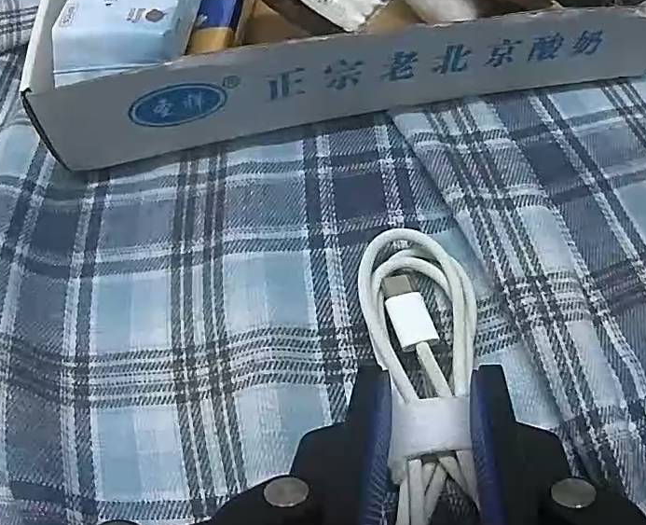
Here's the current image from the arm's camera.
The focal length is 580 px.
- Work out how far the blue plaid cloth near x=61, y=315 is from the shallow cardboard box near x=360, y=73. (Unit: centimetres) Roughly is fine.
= 12
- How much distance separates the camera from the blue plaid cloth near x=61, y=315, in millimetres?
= 164
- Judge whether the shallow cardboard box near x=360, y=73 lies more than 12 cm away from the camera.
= Yes
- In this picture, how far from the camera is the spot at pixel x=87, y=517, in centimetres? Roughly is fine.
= 13
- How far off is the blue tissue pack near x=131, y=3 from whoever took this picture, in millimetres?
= 165
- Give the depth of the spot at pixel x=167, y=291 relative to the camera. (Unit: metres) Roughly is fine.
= 0.17
